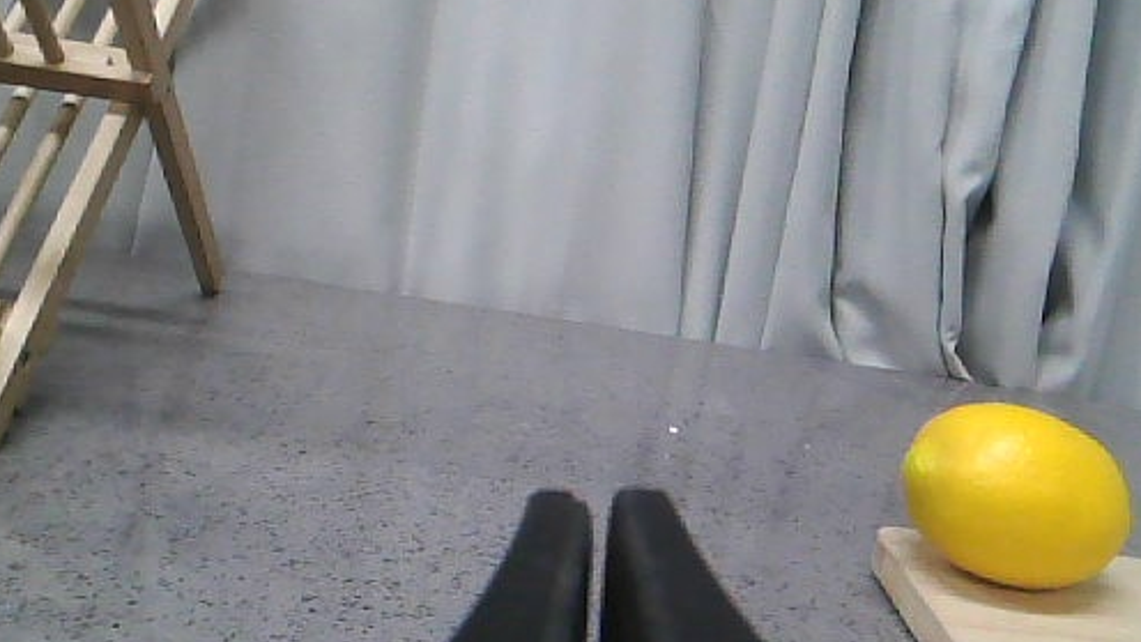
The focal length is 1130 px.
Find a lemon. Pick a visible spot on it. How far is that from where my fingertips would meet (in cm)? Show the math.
Where the fingertips would meet: pixel (597, 570), depth ≈ 11.6 cm
Lemon: pixel (1015, 493), depth ≈ 38.8 cm
Ahead = object depth - fingertip depth = 38.8 - 11.6 = 27.2 cm
Right of the fingertips ≈ 14.1 cm
Down from the fingertips ≈ 5.0 cm
Distance = sqrt(ahead^2 + right^2 + down^2) = sqrt(27.2^2 + 14.1^2 + 5.0^2) = 31.0 cm
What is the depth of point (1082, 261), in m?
0.780
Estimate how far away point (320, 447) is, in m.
0.491
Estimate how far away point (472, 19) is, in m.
0.774
